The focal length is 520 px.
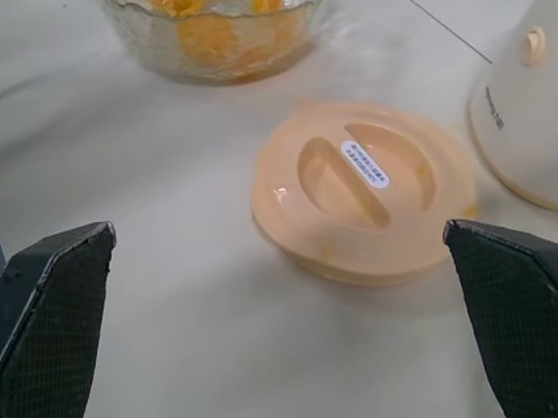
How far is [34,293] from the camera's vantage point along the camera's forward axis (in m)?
0.07

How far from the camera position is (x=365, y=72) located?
1.308ft

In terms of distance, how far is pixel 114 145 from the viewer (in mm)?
339

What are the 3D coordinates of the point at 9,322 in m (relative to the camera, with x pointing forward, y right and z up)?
(0.062, -0.033, -0.014)

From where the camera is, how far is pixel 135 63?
386 mm

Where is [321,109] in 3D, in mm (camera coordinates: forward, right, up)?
(339, 27, 64)

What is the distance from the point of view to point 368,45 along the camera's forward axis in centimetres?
41.9

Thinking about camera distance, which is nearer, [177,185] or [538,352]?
[538,352]

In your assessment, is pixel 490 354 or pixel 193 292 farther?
pixel 193 292

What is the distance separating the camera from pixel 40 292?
2.63 inches

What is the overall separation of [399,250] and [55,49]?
30.0 centimetres

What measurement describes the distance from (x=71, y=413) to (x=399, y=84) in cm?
36.1

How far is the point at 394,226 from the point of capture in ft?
0.94

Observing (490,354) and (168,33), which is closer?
(490,354)

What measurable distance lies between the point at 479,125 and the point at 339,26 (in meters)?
0.15

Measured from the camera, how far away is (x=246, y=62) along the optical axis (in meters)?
0.36

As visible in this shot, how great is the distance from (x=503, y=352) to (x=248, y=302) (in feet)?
0.67

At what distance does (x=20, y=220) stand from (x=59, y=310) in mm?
263

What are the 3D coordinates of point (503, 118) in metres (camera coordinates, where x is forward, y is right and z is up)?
(0.325, 0.136, 0.055)

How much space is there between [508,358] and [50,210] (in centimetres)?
28.5

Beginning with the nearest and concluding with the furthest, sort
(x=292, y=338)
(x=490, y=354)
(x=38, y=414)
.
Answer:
1. (x=38, y=414)
2. (x=490, y=354)
3. (x=292, y=338)

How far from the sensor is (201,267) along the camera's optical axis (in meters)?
0.29

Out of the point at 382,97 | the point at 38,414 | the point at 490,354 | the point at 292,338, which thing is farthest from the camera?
the point at 382,97
